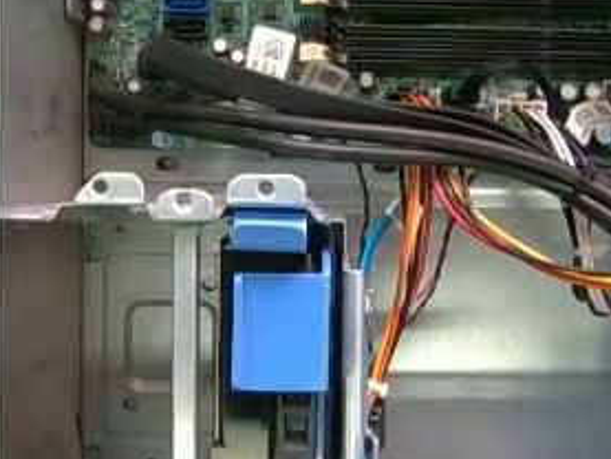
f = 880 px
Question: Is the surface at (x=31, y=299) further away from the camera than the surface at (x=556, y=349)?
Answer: Nope

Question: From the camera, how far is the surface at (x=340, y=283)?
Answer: 20 cm

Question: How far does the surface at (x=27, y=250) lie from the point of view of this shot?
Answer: 28 cm

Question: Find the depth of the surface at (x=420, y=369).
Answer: 35 cm

